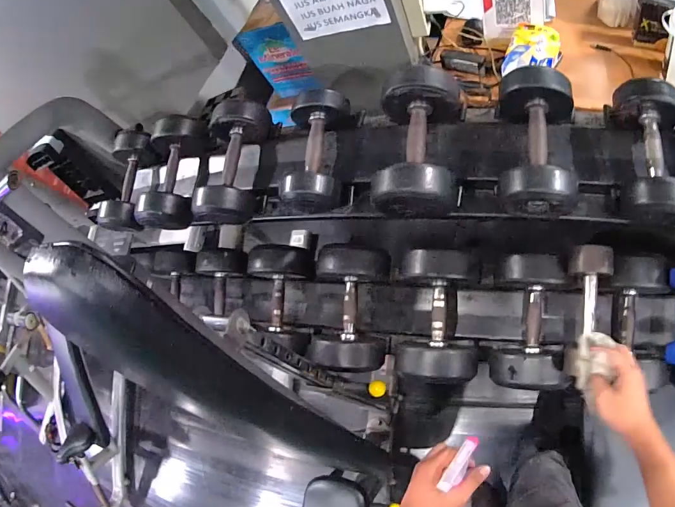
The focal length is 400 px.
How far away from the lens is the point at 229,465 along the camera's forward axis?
1.594 meters

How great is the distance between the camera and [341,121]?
2.650ft

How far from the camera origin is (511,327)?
0.825 meters

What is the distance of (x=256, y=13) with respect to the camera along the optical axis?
3.749 ft

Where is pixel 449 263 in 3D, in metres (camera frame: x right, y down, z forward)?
(0.230, 0.020, 0.790)

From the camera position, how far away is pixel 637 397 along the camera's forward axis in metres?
0.359

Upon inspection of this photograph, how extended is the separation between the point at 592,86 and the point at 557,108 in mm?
258

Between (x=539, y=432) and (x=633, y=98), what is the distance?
1.103 m

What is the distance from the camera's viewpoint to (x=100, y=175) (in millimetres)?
1704

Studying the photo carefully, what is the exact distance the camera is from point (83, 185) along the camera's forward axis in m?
1.749

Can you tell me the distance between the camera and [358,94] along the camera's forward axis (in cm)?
98.7

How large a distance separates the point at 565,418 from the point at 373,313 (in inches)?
29.06

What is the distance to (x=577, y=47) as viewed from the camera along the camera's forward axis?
778 millimetres

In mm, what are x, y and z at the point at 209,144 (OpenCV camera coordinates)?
(-360, -293, 1013)

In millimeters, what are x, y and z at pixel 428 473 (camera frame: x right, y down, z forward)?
(102, 277, 434)
